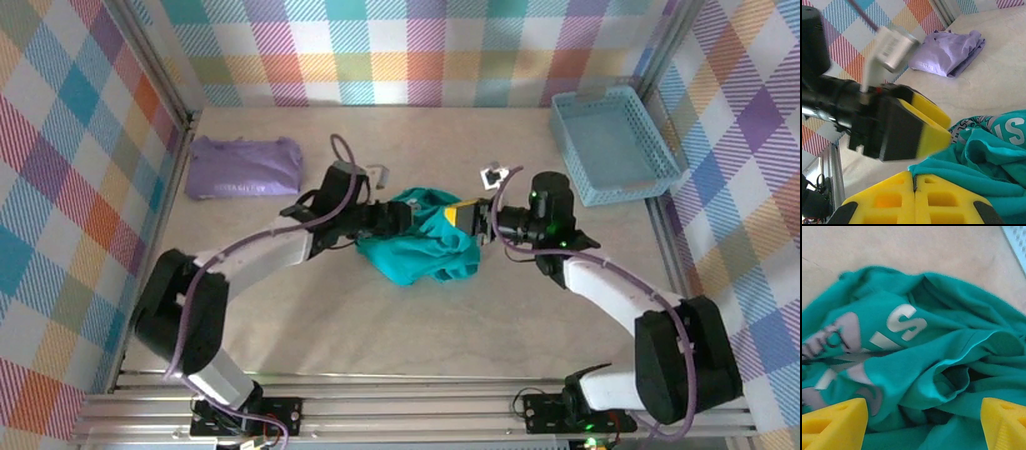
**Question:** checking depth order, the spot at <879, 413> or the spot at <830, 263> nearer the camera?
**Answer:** the spot at <879, 413>

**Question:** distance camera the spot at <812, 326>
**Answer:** 17.7 cm

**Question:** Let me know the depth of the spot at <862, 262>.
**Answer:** 23.1 cm

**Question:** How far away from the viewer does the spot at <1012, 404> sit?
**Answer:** 7.7 cm

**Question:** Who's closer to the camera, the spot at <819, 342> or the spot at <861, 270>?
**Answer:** the spot at <819, 342>

